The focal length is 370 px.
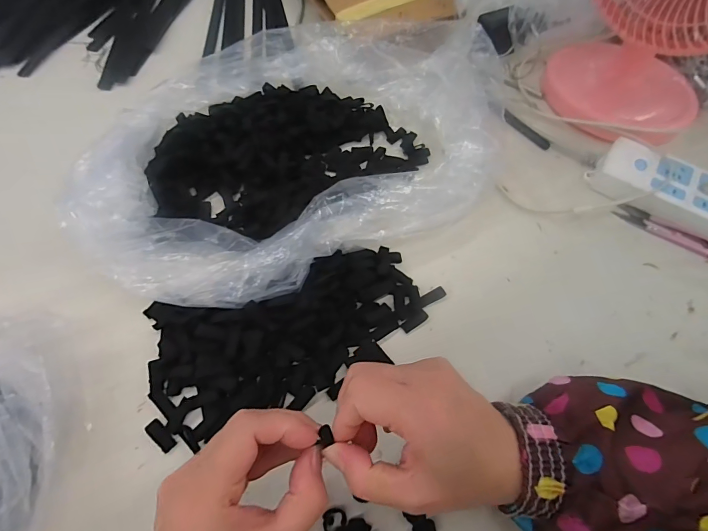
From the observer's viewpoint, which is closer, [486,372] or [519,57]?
[486,372]

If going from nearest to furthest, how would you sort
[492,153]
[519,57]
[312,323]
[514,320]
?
[312,323] → [514,320] → [492,153] → [519,57]

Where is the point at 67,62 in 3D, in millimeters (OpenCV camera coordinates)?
(-382, -273, 514)

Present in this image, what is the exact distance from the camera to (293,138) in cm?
40.4

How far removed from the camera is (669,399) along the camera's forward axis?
0.849 ft

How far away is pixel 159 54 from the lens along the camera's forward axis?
524 mm

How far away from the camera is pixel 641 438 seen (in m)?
0.219

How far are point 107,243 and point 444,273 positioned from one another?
0.295 m

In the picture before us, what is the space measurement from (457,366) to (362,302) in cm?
9.9

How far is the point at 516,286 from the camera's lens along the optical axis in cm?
35.0

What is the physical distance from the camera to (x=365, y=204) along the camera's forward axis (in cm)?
32.6

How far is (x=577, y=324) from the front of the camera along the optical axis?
1.062ft

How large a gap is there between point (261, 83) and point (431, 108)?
0.678 feet

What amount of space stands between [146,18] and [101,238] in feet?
1.415

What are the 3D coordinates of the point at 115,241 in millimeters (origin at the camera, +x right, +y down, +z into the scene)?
(-196, -21, 320)

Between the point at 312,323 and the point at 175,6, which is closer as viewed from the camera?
the point at 312,323

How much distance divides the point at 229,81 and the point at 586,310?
0.452 m

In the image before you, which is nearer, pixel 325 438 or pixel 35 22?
pixel 325 438

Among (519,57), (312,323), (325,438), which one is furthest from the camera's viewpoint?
(519,57)

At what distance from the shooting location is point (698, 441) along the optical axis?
20.9cm

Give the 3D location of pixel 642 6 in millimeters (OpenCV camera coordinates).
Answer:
(294, -264, 353)

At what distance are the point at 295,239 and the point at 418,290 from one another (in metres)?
0.125

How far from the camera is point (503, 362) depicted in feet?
1.048
